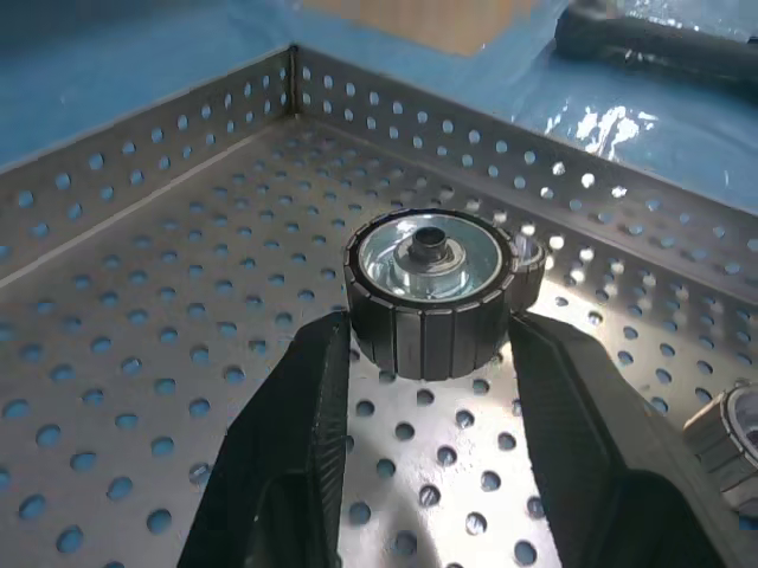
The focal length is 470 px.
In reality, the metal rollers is 0.035 m wide.
